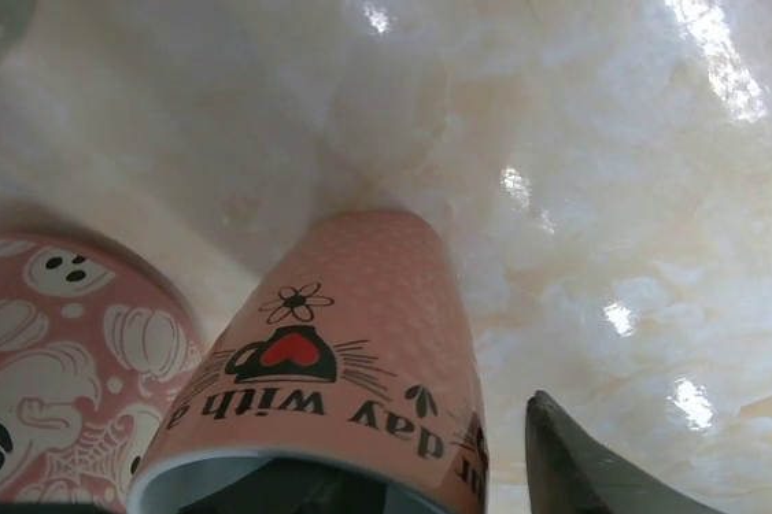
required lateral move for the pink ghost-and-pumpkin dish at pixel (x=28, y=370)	left
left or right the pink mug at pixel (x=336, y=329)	left
